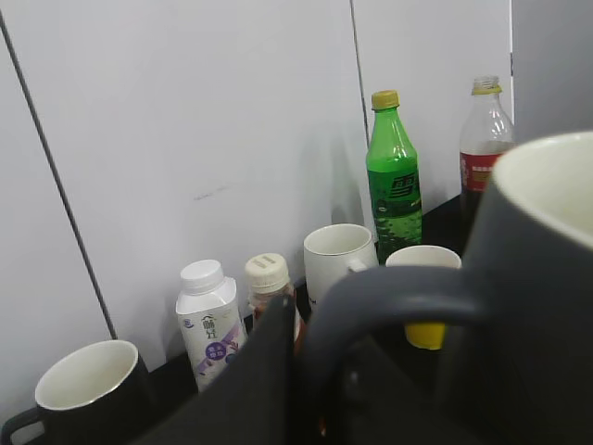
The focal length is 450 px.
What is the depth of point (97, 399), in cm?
34.8
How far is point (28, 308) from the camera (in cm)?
42.0
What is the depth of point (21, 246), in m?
0.410
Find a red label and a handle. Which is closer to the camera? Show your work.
Red label: pixel (476, 166), depth ≈ 61.1 cm
Handle: pixel (28, 417), depth ≈ 36.2 cm
Compare the depths: 36.2 < 61.1
Closer to the camera: handle
